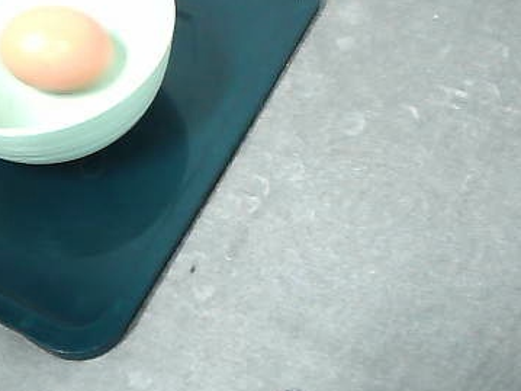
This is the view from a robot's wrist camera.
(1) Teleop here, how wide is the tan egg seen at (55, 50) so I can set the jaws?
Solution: My estimate is 5.4 cm.
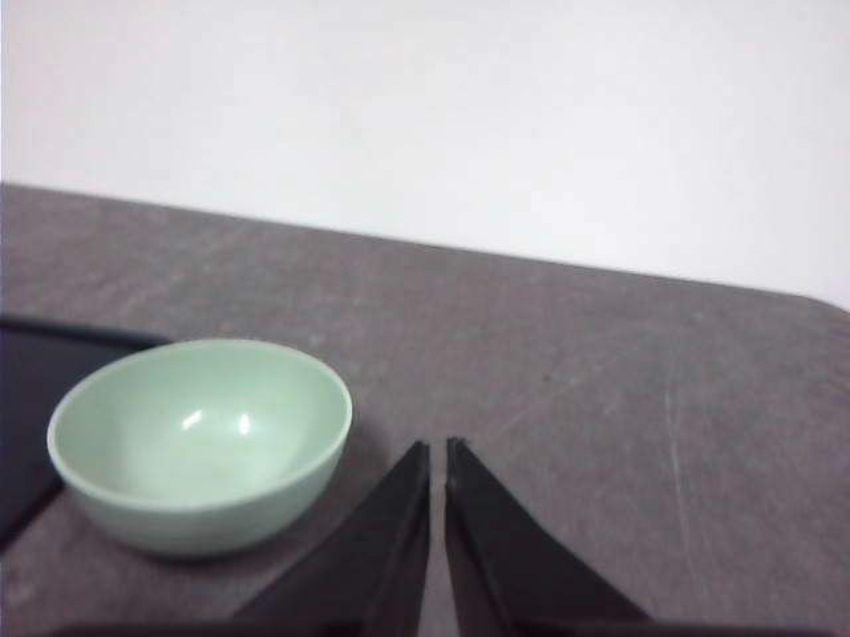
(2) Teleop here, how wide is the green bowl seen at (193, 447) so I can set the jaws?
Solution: My estimate is 12.4 cm.
